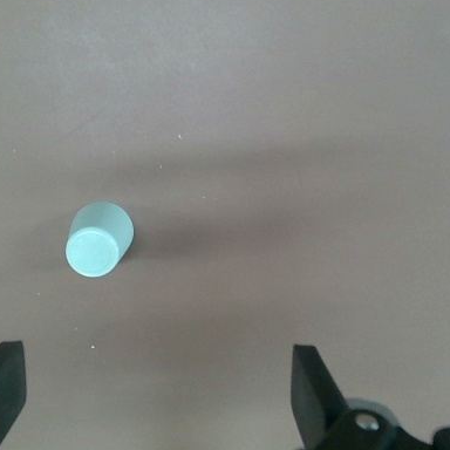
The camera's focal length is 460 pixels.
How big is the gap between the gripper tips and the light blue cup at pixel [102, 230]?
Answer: Approximately 32.6 centimetres.
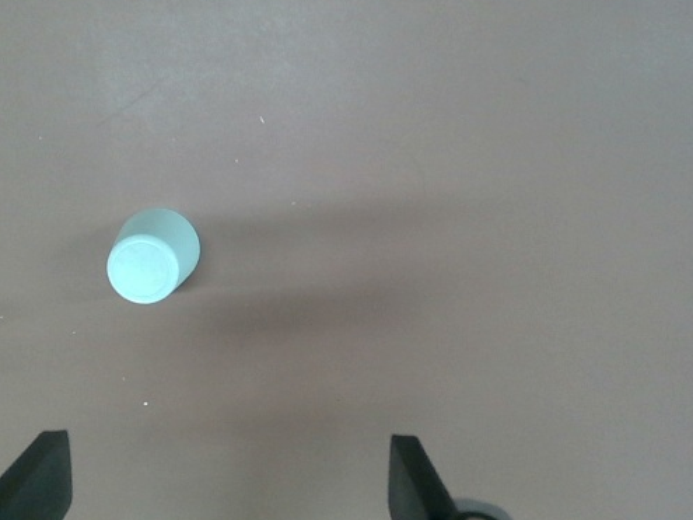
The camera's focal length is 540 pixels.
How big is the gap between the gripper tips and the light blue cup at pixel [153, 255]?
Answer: Approximately 27.4 centimetres.
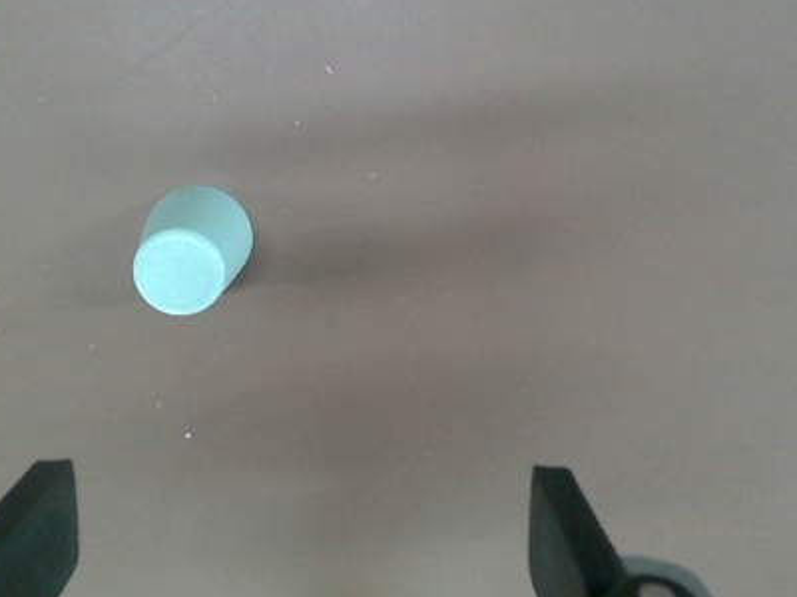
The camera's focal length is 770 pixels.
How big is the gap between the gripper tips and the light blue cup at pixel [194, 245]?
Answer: Approximately 31.7 centimetres.
